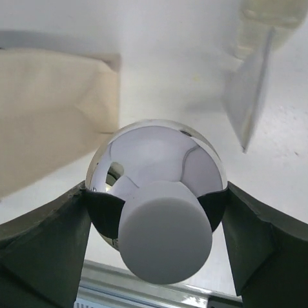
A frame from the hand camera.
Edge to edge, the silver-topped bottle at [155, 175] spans 6.9 cm.
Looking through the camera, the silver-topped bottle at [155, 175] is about 11.3 cm away.
